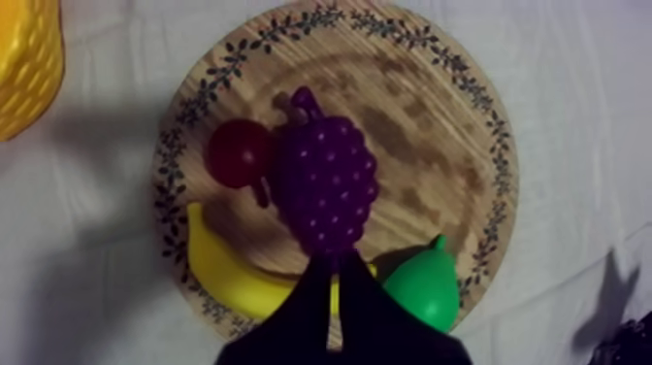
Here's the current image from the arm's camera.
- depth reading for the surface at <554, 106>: 35 cm
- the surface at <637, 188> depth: 40 cm
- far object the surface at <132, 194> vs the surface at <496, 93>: the surface at <496, 93>
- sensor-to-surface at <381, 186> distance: 31 cm
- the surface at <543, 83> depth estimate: 35 cm
